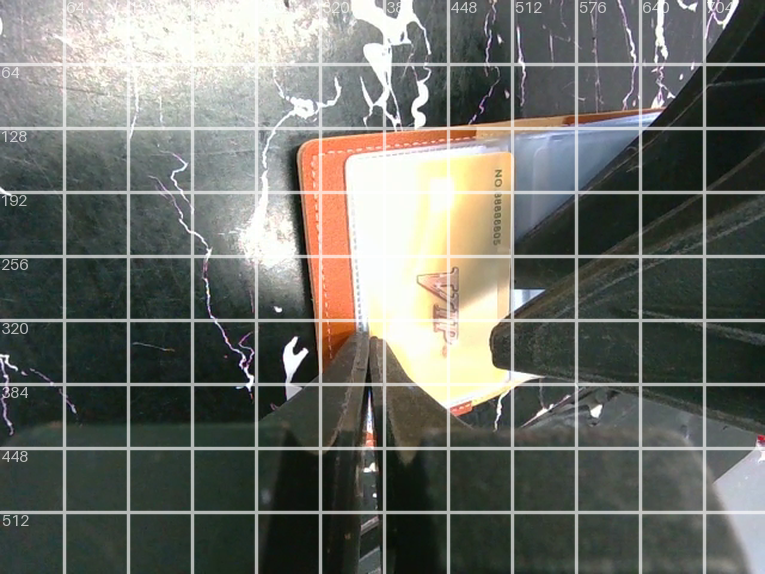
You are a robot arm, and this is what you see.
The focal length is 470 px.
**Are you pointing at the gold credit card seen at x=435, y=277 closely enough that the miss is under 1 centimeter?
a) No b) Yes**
a) No

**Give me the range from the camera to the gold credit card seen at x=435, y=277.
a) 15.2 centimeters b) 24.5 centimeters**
a) 15.2 centimeters

